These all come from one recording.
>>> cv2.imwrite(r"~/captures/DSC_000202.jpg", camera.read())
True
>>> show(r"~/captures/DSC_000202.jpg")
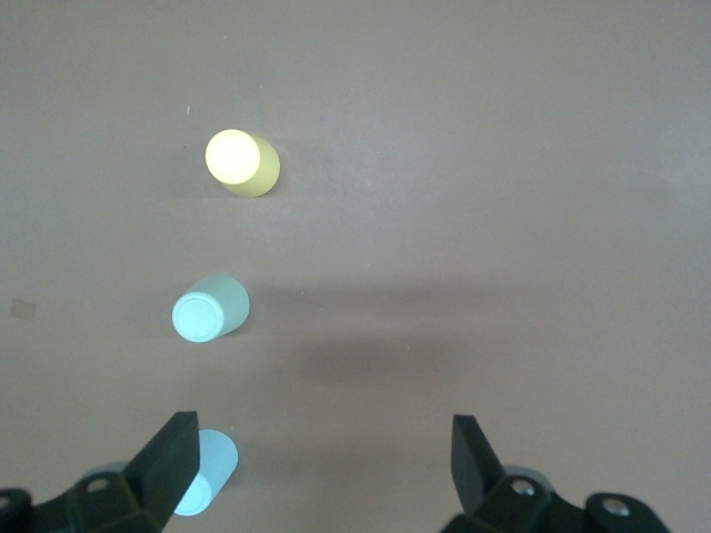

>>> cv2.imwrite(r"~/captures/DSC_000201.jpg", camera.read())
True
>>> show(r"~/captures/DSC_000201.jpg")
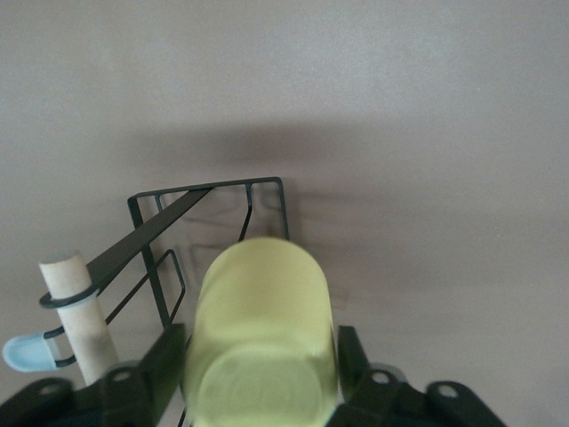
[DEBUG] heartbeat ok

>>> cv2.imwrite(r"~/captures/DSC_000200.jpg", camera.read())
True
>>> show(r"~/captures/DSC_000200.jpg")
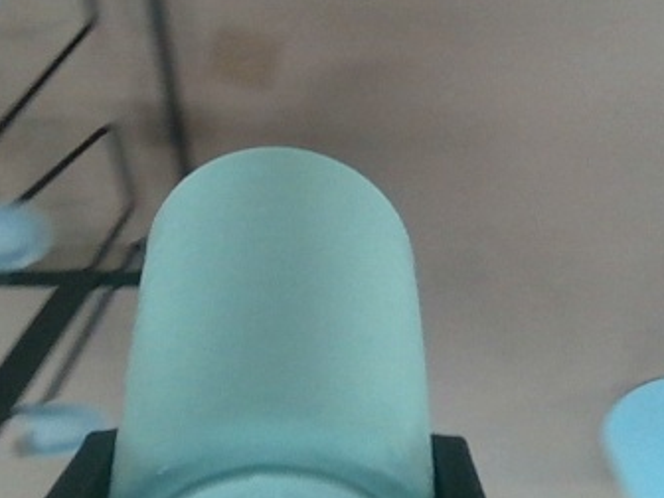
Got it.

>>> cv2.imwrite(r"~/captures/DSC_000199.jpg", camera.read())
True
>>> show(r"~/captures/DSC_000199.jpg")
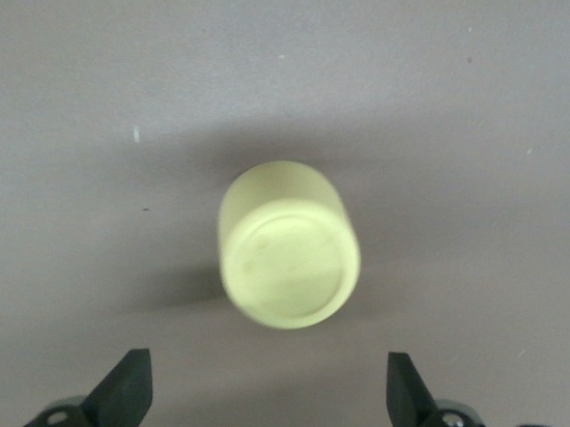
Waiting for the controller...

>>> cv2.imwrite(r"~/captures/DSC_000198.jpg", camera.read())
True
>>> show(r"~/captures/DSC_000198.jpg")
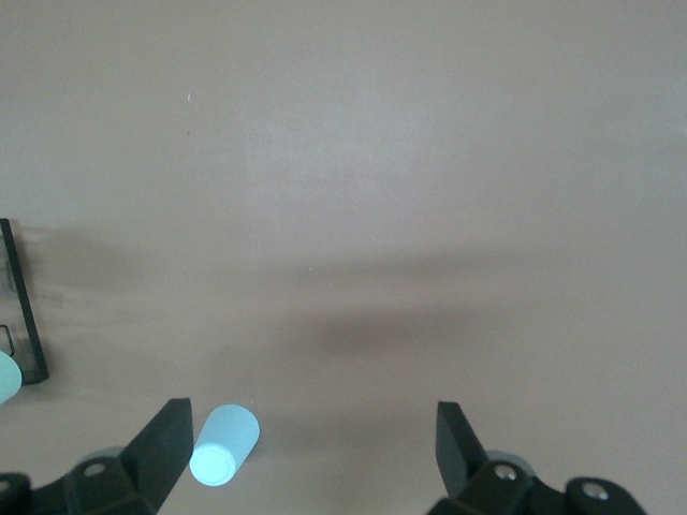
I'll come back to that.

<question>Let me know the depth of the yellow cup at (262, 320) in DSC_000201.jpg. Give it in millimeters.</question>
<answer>Approx. 126 mm</answer>
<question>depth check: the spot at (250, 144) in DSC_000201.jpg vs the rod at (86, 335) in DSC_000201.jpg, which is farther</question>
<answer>The spot at (250, 144) in DSC_000201.jpg</answer>
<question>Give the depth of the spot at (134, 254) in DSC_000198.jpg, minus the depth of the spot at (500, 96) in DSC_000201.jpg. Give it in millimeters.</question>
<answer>292 mm</answer>
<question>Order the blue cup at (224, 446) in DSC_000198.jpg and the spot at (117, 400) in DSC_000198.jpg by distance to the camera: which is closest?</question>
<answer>The blue cup at (224, 446) in DSC_000198.jpg</answer>
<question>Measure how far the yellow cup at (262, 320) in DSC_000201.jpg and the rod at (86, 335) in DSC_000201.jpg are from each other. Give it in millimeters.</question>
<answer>Approx. 66 mm</answer>
